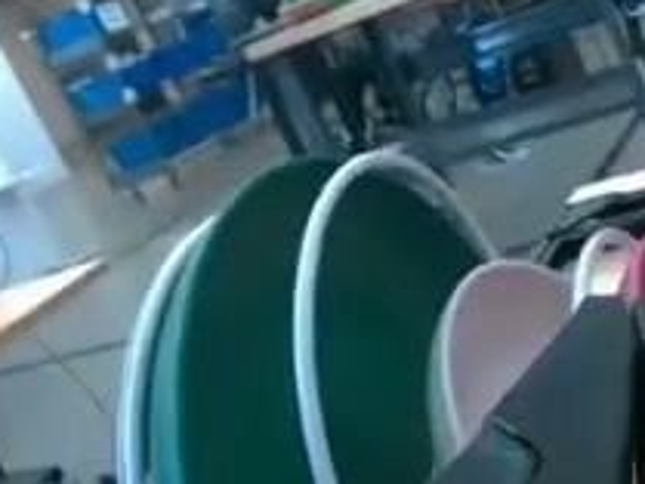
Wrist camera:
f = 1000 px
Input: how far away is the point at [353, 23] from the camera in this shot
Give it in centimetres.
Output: 325.4 cm.
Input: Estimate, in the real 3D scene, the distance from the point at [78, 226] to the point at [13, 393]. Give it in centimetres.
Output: 171.4 cm.
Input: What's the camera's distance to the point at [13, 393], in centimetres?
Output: 388.4 cm.
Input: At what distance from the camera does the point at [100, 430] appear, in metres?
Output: 3.516 m.
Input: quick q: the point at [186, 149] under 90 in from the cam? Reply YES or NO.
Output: NO.
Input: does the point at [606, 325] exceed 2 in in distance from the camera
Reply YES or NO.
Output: YES.
